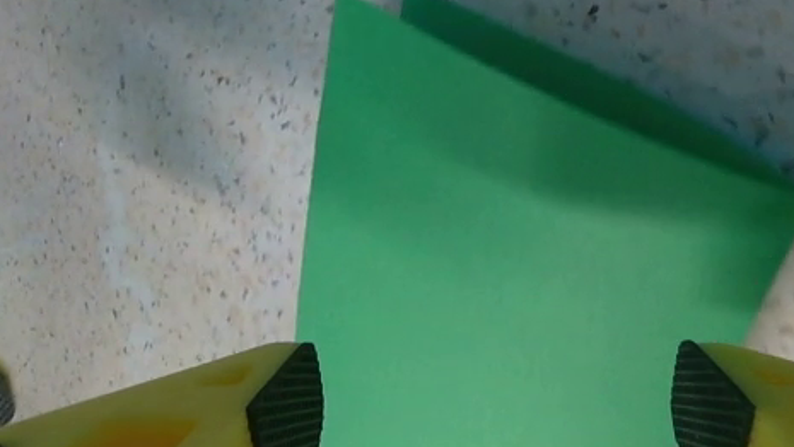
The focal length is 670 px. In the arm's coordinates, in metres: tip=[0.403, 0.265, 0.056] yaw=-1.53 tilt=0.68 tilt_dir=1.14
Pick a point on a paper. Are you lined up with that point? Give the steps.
Paper: at (516, 253)
Spot straight below the gripper: (625, 278)
Offset right in the picture ~ -0.024 m
Offset up in the picture ~ 0.001 m
Picture right, in the arm's axes = (cos(yaw), sin(yaw)) = (cos(-1.53), sin(-1.53)) = (0.041, -0.999)
Picture up, in the arm's axes = (-sin(yaw), cos(yaw)) = (0.999, 0.041)
Move = offset right * picture right + offset up * picture up = -0.024 * (0.041, -0.999) + 0.001 * (0.999, 0.041) = (0.000, 0.024) m
New position = tip + move = (0.403, 0.265) + (0.000, 0.024) = (0.403, 0.289) m
Distance to move = sqrt(0.000**2 + 0.024**2) = 0.024 m
Lined up (within 0.02 m)? 0.024 >= 0.02, so no
